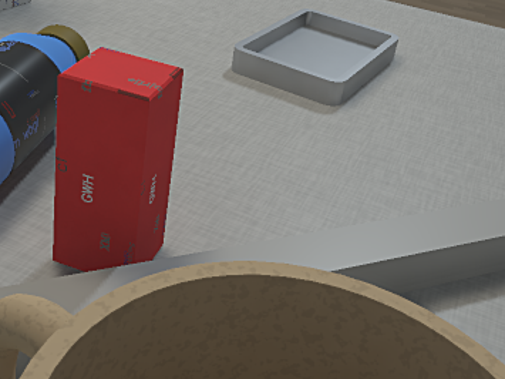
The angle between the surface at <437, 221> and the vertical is 90 degrees.
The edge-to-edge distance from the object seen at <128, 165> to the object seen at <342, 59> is 161 mm.
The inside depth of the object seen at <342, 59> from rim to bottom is 10 mm.
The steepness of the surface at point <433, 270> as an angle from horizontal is 90 degrees.
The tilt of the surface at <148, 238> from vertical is 0 degrees.
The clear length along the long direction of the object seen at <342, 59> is 95 mm.
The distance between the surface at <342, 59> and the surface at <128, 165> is 252 mm.
